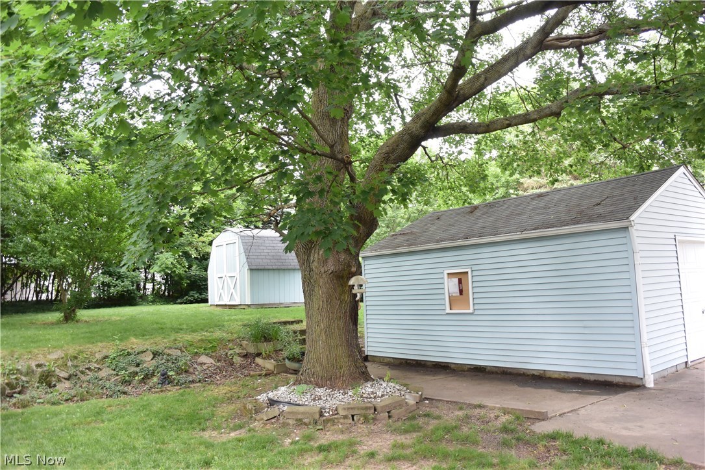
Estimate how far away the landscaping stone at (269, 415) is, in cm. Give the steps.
Edge pixels: (256, 420), (279, 409)
Actual size ≈ 32.7 cm
Size in pixels = √((279 - 256)² + (420 - 409)²) = 25 px
Focal length ≈ 530 px
Distance = focal length · actual size / size in pixels = 530 · 32.7 / 25 = 693.2 cm
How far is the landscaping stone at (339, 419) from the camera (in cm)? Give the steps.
Edge pixels: (322, 419), (352, 419)
Actual size ≈ 36.5 cm
Size in pixels = 352 - 322 = 30 px
Distance = focal length · actual size / size in pixels = 530 · 36.5 / 30 = 644.8 cm
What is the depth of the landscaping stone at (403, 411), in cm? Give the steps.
Edge pixels: (389, 417), (417, 406)
Actual size ≈ 37.7 cm
Size in pixels = √((417 - 389)² + (417 - 406)²) = 30 px
Distance = focal length · actual size / size in pixels = 530 · 37.7 / 30 = 666.0 cm
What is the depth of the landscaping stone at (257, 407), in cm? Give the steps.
Edge pixels: (242, 406), (268, 406)
Actual size ≈ 33.5 cm
Size in pixels = 268 - 242 = 26 px
Distance = focal length · actual size / size in pixels = 530 · 33.5 / 26 = 682.9 cm
